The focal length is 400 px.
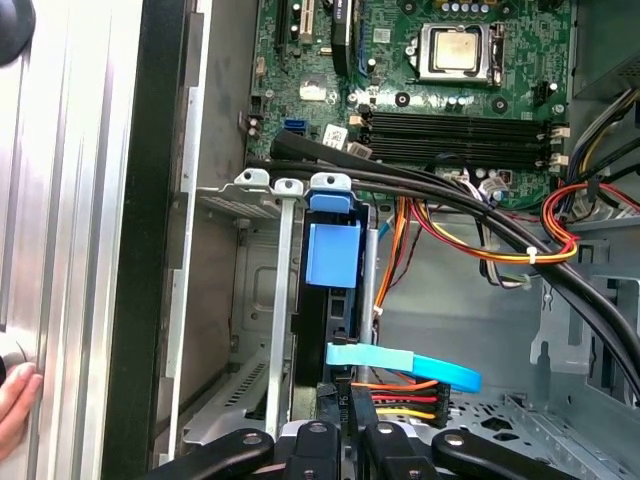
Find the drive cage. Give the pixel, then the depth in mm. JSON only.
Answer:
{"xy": [262, 191], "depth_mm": 184}

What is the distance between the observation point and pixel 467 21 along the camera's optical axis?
31.0cm

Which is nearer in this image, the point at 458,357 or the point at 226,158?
the point at 226,158

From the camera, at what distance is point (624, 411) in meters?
0.224

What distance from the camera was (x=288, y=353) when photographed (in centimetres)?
17.6

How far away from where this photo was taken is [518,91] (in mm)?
307

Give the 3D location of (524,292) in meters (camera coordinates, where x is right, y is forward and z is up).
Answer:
(0.166, 0.319, -0.039)

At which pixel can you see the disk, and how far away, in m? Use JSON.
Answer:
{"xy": [335, 301], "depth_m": 0.175}

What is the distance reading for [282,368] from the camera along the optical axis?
174 millimetres

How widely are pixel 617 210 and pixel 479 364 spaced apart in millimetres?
157

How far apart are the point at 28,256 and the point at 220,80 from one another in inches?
9.59

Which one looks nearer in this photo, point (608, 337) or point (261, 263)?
point (608, 337)

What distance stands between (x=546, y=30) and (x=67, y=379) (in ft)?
1.608

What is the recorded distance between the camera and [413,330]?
32.3 cm

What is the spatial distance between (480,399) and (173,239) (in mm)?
272

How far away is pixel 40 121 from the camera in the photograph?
1.125 feet

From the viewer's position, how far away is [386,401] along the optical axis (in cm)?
16.5

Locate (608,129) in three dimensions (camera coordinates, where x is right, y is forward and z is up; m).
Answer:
(0.217, 0.294, 0.087)

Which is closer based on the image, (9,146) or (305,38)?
(305,38)
